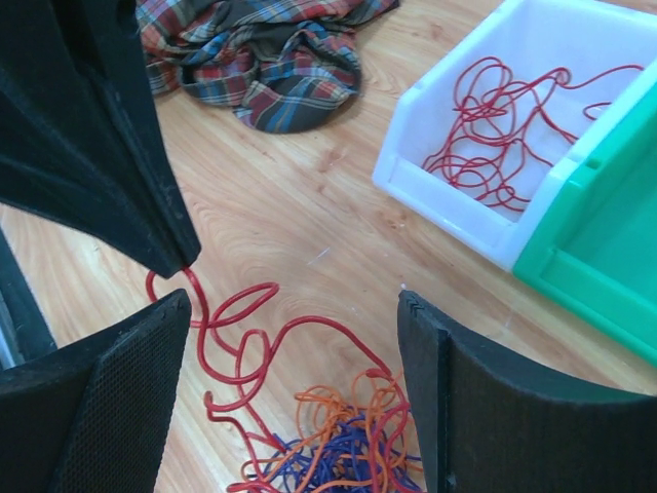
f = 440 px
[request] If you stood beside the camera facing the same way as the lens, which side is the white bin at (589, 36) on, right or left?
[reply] right
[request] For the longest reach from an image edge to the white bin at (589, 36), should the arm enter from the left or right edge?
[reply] left
